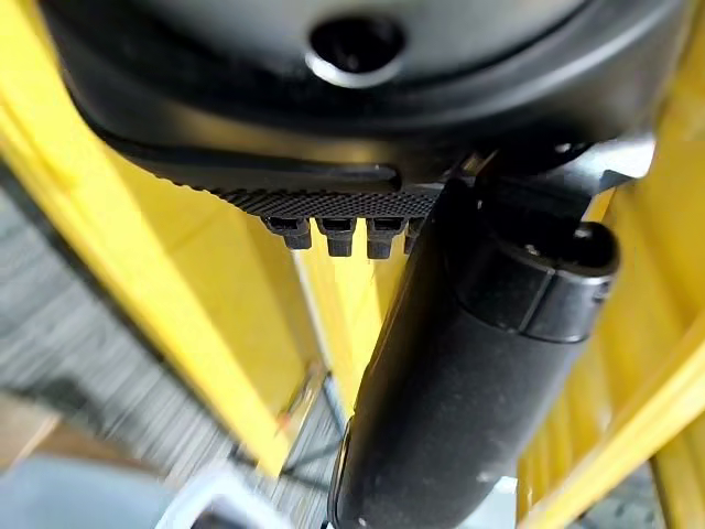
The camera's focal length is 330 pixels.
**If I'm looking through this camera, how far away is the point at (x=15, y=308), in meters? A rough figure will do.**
Close to 0.55 meters.

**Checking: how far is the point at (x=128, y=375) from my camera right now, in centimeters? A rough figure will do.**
Approximately 76 centimeters.

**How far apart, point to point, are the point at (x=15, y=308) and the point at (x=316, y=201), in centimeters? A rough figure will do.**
Just about 73 centimeters.

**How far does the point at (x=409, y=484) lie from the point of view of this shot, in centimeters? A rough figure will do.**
8 centimeters from the camera.

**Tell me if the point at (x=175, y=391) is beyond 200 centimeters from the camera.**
no

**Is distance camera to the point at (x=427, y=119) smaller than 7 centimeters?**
yes

